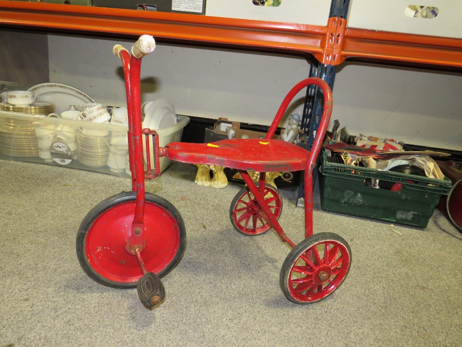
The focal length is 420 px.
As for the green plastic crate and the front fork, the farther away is the green plastic crate.
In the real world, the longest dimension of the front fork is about 47 cm.
